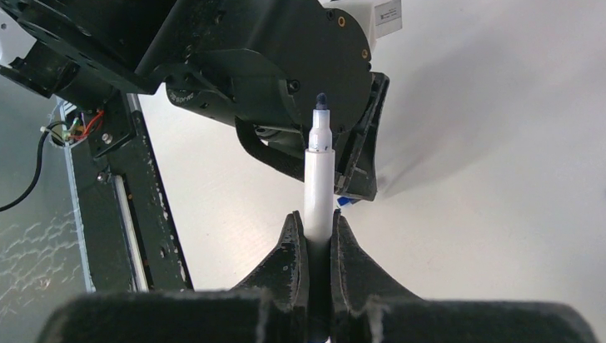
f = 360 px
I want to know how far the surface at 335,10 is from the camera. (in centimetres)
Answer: 14.9 cm
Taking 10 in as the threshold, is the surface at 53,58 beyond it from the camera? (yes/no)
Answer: Yes
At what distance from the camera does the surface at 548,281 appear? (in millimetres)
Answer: 277 mm
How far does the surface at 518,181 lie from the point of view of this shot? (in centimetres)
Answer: 31.2 cm
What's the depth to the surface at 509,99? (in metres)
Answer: 0.340 m
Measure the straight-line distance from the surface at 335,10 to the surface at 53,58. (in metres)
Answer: 0.433 m
